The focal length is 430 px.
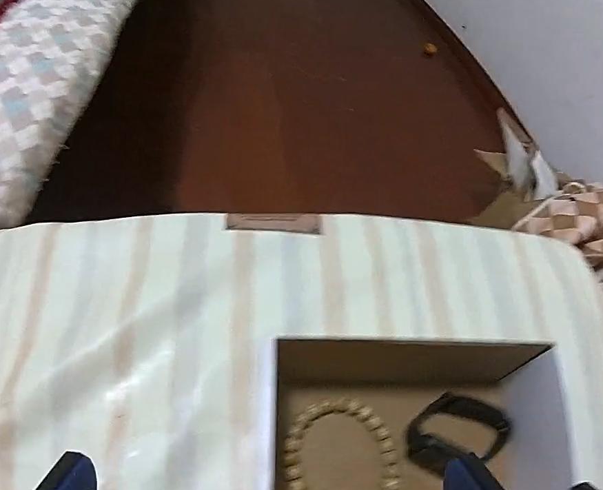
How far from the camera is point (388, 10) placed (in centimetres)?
174.9

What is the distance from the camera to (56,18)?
520 mm

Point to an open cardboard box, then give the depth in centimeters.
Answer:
(564,409), 20.1 centimeters

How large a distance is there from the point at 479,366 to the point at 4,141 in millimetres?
488

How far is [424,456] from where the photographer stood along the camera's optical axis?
0.742 feet

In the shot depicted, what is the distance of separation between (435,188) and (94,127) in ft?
3.04

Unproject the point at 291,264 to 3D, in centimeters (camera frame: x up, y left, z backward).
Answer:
(-1.5, 0.8, -31.3)

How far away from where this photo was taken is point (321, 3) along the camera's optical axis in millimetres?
1693

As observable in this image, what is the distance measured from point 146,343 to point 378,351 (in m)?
0.15

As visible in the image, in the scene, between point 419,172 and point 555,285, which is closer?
point 555,285

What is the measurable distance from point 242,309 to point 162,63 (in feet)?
4.12

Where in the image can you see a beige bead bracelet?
[342,460]

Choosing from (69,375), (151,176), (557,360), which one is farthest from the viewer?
(151,176)

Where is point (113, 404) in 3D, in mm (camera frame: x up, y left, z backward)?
(-98, 120, -235)

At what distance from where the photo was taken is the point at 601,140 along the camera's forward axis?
84.4 cm

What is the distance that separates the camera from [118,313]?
0.27m

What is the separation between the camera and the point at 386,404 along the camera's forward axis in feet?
0.85

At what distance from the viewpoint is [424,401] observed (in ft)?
0.86

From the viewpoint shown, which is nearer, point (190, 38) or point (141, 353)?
point (141, 353)

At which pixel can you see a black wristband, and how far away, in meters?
(461, 431), 0.251 meters
